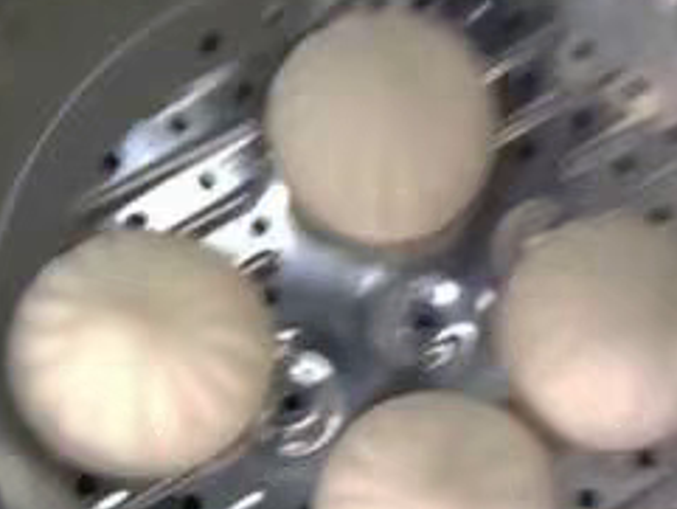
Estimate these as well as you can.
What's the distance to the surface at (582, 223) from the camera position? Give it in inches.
Estimated at 11.5 inches.

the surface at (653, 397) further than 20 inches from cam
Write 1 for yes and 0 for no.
0

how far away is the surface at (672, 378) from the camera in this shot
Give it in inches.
Roughly 10.6 inches.

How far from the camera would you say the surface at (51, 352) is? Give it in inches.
The depth is 10.7 inches.

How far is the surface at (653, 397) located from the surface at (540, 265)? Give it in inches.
That's roughly 2.1 inches.

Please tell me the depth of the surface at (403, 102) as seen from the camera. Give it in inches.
Close to 11.8 inches.

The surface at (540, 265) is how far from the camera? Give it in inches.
The camera is 11.3 inches from the surface at (540, 265).

